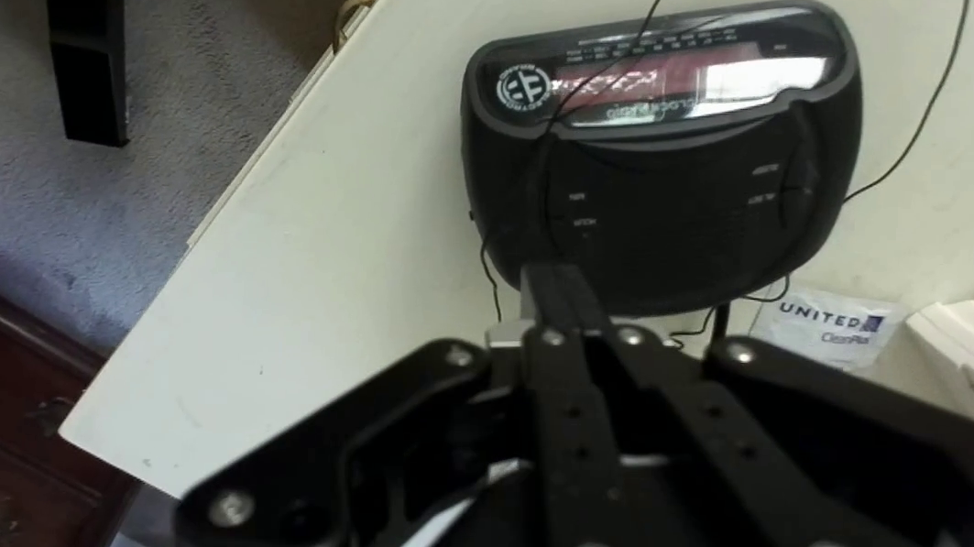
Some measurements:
<question>Looking at the black alarm clock at (x=662, y=166), how wide is it, in inches? Just the number.</question>
<answer>5.4</answer>
<question>How far away from the viewer does the black alarm clock at (x=662, y=166) sit, in inches? Just the number.</question>
<answer>8.8</answer>
<question>Not the pixel distance, the real one: how far is the black alarm clock at (x=662, y=166) from the packet at (x=826, y=327), in inches? Just the number.</question>
<answer>6.0</answer>
